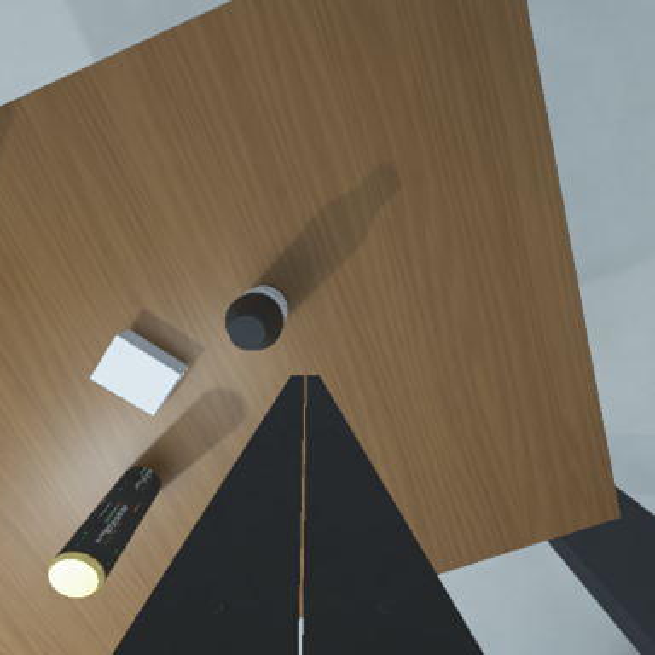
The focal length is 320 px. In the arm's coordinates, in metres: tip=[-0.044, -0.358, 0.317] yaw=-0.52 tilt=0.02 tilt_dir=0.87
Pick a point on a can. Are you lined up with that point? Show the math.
Can: at (104, 534)
Where the gripper would land: (306, 292)
Error right in the picture ~ -0.204 m
Error up in the picture ~ -0.240 m
Picture right, in the arm's axes = (cos(yaw), sin(yaw)) = (cos(-0.52), sin(-0.52)) = (0.868, -0.497)
Picture up, in the arm's axes = (-sin(yaw), cos(yaw)) = (0.497, 0.868)
Move = error right * picture right + error up * picture up = -0.204 * (0.868, -0.497) + (-0.240) * (0.497, 0.868) = (-0.296, -0.107) m
Goal = tip + move = (-0.044, -0.358) + (-0.296, -0.107) = (-0.340, -0.465) m
Length of the move = sqrt((-0.296)**2 + (-0.107)**2) = 0.315 m
Lined up (within 0.02 m)? 0.315 >= 0.02, so no
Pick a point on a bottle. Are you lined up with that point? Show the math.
Bottle: at (251, 324)
Where the gripper would land: (306, 292)
Error right in the picture ~ -0.045 m
Error up in the picture ~ -0.012 m
Picture right, in the arm's axes = (cos(yaw), sin(yaw)) = (cos(-0.52), sin(-0.52)) = (0.868, -0.497)
Picture up, in the arm's axes = (-sin(yaw), cos(yaw)) = (0.497, 0.868)
Move = error right * picture right + error up * picture up = -0.045 * (0.868, -0.497) + (-0.012) * (0.497, 0.868) = (-0.045, 0.012) m
Goal = tip + move = (-0.044, -0.358) + (-0.045, 0.012) = (-0.089, -0.346) m
Length of the move = sqrt((-0.045)**2 + 0.012**2) = 0.047 m
Lined up (within 0.02 m)? 0.047 >= 0.02, so no
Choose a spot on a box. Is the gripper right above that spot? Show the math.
Box: at (139, 372)
Where the gripper would land: (306, 292)
Error right in the picture ~ -0.193 m
Error up in the picture ~ -0.094 m
Picture right, in the arm's axes = (cos(yaw), sin(yaw)) = (cos(-0.52), sin(-0.52)) = (0.868, -0.497)
Picture up, in the arm's axes = (-sin(yaw), cos(yaw)) = (0.497, 0.868)
Move = error right * picture right + error up * picture up = -0.193 * (0.868, -0.497) + (-0.094) * (0.497, 0.868) = (-0.214, 0.014) m
Goal = tip + move = (-0.044, -0.358) + (-0.214, 0.014) = (-0.258, -0.344) m
Length of the move = sqrt((-0.214)**2 + 0.014**2) = 0.214 m
Lined up (within 0.02 m)? 0.214 >= 0.02, so no
